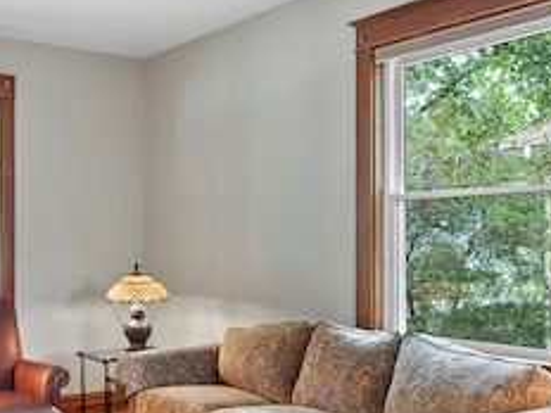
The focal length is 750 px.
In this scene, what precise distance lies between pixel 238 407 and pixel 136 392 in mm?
676

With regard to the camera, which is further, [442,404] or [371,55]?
[371,55]

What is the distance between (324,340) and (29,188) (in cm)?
251

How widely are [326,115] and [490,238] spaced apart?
117cm

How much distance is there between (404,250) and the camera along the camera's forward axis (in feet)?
13.5

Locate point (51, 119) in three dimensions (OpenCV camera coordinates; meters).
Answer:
(-1.64, -0.64, 5.33)

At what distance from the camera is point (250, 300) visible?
4867mm

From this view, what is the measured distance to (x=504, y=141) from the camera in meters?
3.77

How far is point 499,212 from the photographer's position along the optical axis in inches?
148

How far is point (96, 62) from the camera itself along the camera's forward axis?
5.63 m

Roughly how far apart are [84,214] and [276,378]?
2.24 m

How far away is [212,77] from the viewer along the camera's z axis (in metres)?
5.23

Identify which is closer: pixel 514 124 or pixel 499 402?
pixel 499 402

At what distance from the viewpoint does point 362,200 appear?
4.17 meters

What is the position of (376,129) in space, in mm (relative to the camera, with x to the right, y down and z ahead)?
(503, -401, 4177)

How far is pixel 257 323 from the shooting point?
481 cm

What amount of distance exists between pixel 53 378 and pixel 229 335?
103 centimetres

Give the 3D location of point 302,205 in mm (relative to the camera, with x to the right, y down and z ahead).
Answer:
(137, -2, 4540)

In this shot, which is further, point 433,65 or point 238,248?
point 238,248

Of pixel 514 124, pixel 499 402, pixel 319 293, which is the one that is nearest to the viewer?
pixel 499 402

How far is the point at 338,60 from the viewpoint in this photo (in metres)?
4.40

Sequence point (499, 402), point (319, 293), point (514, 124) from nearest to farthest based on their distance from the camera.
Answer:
point (499, 402) < point (514, 124) < point (319, 293)

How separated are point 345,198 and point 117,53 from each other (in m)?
2.39
